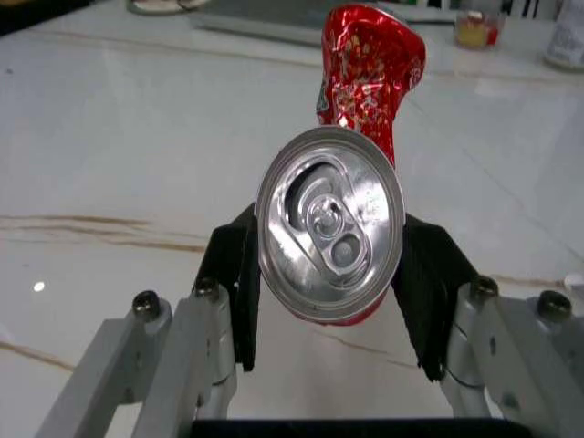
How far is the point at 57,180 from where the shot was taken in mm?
286

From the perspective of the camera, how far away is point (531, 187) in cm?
25.8

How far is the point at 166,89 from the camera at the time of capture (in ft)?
1.317

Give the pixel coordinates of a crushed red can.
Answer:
(343, 229)

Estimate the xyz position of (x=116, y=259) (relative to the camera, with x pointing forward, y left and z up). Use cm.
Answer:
(22.2, 13.3, -2.3)

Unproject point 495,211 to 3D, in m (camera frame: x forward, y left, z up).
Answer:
(0.241, -0.171, 0.005)

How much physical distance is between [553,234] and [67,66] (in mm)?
648

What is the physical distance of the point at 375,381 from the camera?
16.4 centimetres

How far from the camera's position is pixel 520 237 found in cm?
22.3

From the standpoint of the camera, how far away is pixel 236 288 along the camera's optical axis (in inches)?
3.63

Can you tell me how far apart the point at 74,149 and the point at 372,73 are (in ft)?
1.078

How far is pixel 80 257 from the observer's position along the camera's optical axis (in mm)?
225

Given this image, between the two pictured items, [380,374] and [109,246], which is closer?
[380,374]

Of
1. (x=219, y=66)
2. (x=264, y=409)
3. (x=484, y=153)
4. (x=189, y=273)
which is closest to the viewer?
(x=264, y=409)

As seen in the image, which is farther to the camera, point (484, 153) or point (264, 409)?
point (484, 153)

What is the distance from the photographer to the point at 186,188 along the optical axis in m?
0.272

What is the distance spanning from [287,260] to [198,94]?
1.091ft

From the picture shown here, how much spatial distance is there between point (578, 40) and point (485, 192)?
27.5 centimetres
